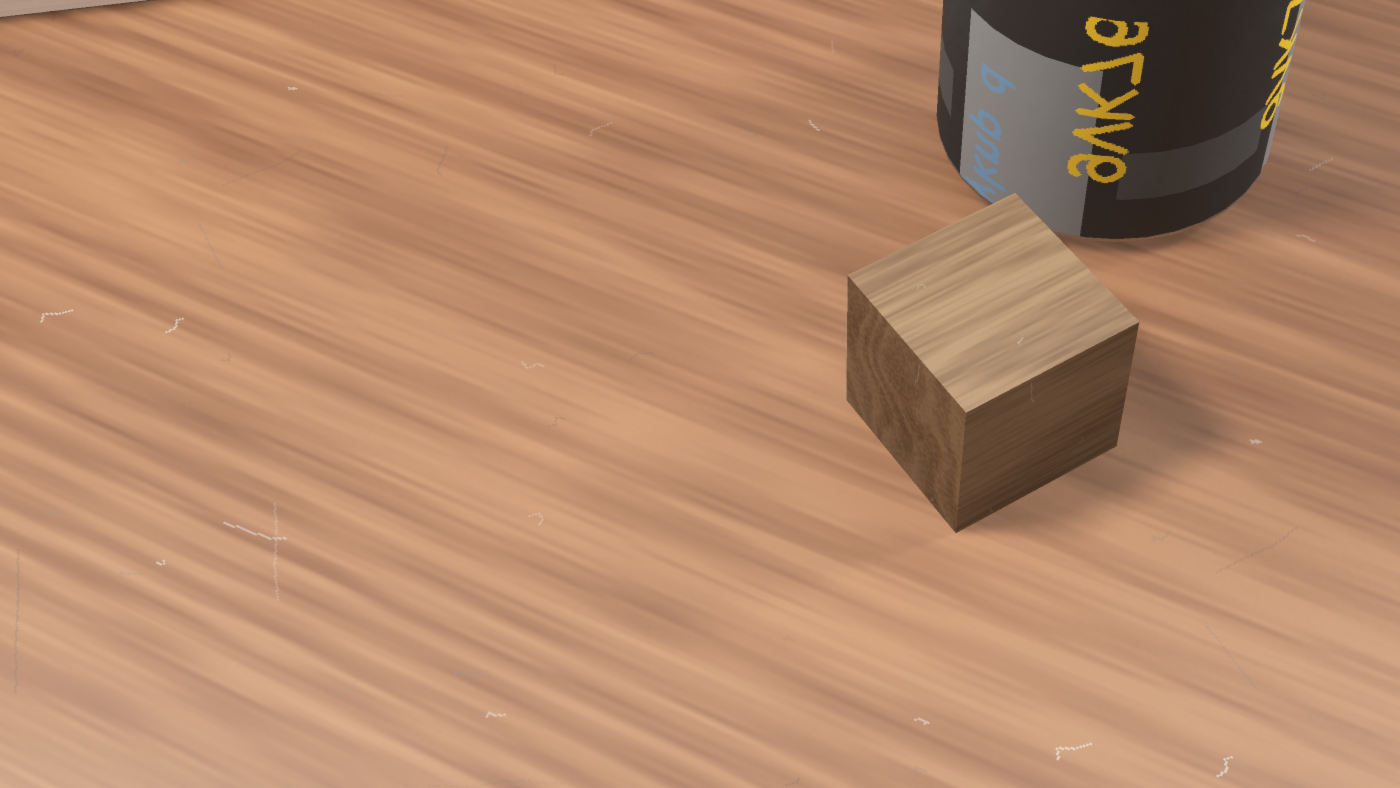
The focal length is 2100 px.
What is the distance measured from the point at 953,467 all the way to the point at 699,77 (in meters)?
0.138

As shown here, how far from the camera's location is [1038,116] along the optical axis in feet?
1.400

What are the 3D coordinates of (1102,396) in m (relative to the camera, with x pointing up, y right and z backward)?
(0.000, 0.077, -0.403)

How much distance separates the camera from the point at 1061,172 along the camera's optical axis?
1.429 ft

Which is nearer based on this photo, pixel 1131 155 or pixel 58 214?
pixel 1131 155

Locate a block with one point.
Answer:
[987, 360]

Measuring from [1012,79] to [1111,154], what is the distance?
1.01 inches

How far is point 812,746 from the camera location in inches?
15.08

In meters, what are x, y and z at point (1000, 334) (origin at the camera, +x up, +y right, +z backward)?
(0.011, 0.056, -0.390)

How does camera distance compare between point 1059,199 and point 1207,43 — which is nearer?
point 1207,43

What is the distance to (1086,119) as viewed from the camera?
422mm

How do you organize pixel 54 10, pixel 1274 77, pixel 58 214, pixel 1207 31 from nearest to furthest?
1. pixel 1207 31
2. pixel 1274 77
3. pixel 58 214
4. pixel 54 10

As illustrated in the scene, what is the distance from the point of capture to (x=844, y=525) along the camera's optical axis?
41.2cm

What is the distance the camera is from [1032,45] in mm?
414

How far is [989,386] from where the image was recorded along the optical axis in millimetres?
382

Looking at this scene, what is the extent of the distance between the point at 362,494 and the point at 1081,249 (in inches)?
6.35

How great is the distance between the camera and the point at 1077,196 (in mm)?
440

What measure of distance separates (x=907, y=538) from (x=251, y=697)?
0.129m
